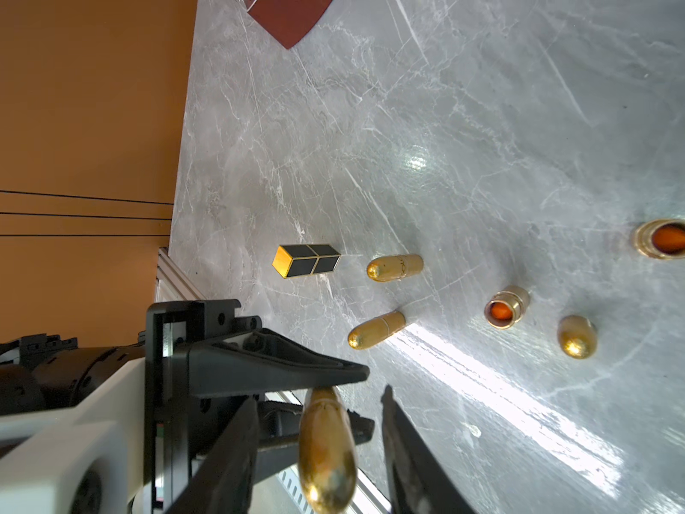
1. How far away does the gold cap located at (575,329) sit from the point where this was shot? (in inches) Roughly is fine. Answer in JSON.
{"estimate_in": 7}
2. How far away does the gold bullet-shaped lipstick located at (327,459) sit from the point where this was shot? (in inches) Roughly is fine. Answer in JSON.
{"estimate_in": 4}
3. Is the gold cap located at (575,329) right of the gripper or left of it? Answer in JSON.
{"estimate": "right"}
